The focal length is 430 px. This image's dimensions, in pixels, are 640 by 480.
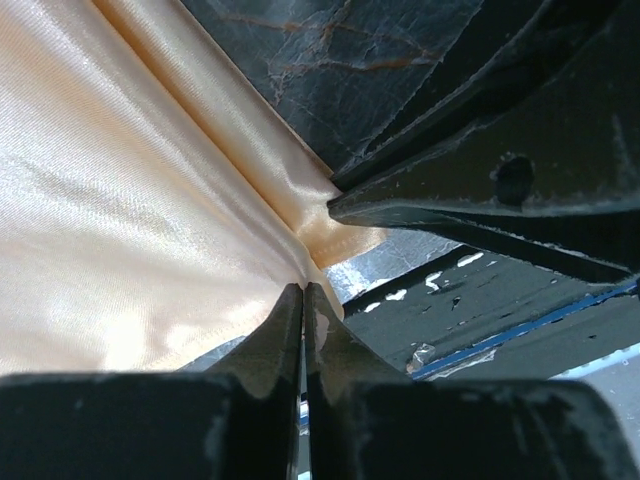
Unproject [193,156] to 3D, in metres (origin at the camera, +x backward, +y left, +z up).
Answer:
(-0.129, 0.038, 0.025)

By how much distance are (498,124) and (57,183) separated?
13.0cm

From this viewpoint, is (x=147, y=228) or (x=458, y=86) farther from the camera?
(x=147, y=228)

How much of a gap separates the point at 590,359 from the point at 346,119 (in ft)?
0.65

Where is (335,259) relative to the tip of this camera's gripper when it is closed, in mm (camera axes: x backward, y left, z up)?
(-14, -12, 12)

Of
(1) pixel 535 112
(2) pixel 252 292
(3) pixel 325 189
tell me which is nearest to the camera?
(1) pixel 535 112

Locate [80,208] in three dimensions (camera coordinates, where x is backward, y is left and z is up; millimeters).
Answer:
(-141, 80, 11)

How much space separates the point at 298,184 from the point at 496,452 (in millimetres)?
113

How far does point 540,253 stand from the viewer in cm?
11.3

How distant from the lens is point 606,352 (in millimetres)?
234

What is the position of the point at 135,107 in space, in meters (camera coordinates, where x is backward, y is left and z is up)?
(-0.121, 0.053, 0.038)

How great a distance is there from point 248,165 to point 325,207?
0.03 m

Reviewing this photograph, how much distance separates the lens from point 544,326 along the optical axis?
0.21 meters

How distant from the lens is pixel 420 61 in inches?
5.04

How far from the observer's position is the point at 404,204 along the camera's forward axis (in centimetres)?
9.7

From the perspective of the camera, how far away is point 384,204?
0.10 meters

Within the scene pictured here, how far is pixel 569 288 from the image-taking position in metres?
0.20

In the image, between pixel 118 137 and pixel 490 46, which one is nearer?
pixel 490 46

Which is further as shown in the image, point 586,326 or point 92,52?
point 586,326

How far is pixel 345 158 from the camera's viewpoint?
145 mm

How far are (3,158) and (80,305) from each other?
0.214 ft

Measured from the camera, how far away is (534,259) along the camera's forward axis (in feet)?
0.38

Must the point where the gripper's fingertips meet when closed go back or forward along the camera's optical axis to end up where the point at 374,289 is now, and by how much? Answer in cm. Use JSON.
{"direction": "forward", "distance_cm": 3.8}

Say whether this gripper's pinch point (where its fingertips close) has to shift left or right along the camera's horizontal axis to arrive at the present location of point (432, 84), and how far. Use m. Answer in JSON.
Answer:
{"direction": "right", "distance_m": 0.031}

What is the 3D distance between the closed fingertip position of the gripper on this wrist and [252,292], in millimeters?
31

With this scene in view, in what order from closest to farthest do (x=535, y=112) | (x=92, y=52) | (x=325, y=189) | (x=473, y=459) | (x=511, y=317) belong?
1. (x=473, y=459)
2. (x=535, y=112)
3. (x=92, y=52)
4. (x=325, y=189)
5. (x=511, y=317)

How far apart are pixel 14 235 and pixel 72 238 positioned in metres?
0.02
